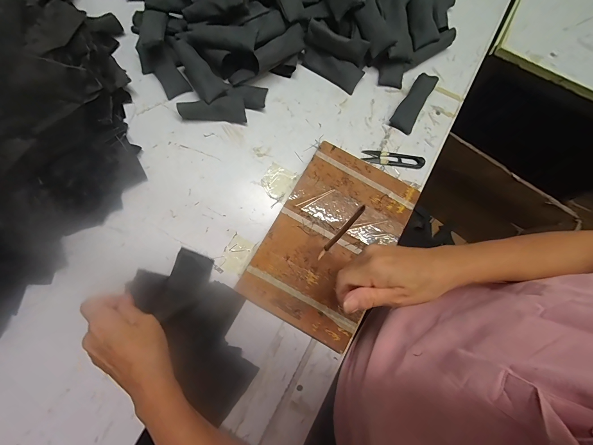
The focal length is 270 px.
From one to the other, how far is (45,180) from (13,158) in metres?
0.046

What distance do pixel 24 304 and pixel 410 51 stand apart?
2.344 feet

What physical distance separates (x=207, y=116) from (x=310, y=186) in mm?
206

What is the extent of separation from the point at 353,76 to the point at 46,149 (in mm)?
482

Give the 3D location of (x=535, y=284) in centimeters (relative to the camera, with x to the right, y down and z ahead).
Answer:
(22.9, 6.0, 26.0)

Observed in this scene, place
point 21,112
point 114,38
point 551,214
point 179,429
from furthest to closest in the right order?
point 551,214, point 114,38, point 21,112, point 179,429

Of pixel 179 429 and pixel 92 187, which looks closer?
pixel 179 429

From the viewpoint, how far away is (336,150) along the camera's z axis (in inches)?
17.33

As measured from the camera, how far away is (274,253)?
401 millimetres

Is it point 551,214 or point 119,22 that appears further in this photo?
point 551,214

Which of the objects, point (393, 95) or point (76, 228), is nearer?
point (76, 228)

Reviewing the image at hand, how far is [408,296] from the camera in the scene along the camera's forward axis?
0.250m

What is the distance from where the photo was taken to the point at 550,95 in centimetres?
51.9

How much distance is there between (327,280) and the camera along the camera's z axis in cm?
39.6

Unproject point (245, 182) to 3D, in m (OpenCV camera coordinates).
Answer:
(-0.082, -0.064, 0.435)

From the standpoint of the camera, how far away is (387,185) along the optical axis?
1.410 feet

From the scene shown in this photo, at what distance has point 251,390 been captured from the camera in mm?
375

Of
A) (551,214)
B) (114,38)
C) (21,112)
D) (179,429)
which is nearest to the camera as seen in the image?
(179,429)

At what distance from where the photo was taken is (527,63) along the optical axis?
49.4 centimetres

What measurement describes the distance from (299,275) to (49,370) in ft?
1.208

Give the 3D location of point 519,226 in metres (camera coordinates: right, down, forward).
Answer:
(0.722, 0.012, 0.877)

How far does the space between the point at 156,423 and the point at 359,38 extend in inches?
22.55

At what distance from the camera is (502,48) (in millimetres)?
488
